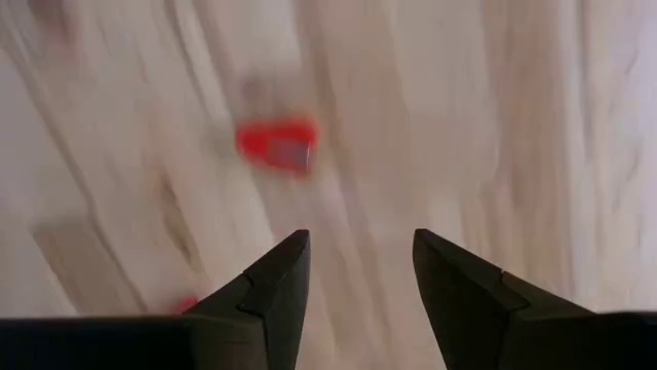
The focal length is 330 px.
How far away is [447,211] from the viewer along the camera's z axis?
186 millimetres

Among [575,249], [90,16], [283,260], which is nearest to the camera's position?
[283,260]

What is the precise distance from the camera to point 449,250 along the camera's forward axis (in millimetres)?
88

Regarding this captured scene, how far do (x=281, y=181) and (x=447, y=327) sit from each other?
0.393ft

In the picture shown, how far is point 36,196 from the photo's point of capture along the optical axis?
183 millimetres

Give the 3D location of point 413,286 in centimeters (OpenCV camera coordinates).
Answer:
(4.7, 6.0, 19.8)

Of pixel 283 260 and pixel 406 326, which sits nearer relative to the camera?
pixel 283 260

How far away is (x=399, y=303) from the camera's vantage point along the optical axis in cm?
20.1

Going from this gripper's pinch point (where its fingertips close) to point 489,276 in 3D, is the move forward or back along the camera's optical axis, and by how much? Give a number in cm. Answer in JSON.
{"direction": "back", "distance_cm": 3.7}

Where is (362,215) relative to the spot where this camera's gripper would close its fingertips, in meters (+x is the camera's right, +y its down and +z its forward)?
(0.005, -0.002, 0.077)

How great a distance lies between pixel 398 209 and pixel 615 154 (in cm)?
12.0

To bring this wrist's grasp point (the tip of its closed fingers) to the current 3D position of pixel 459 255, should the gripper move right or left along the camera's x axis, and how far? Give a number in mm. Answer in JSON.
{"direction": "right", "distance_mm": 21}

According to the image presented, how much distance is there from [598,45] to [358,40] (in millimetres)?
119

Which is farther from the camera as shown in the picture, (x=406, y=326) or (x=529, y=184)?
(x=406, y=326)

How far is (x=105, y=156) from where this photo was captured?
17.6 cm

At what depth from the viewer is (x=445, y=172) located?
0.180m

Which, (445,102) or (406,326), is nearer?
(445,102)

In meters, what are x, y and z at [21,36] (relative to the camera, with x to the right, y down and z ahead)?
(-0.153, -0.073, 0.161)

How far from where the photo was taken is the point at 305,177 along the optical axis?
0.180 m

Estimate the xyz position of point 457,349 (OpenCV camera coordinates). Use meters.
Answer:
(0.029, 0.038, 0.077)

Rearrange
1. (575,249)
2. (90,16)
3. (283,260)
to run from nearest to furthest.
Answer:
(283,260) < (90,16) < (575,249)

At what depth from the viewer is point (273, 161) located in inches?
6.94

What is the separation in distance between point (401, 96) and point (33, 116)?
191 millimetres

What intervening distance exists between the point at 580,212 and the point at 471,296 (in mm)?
160

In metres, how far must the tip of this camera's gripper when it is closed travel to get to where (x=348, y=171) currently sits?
0.075

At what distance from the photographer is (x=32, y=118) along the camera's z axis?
0.561 feet

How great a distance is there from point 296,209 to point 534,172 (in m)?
0.132
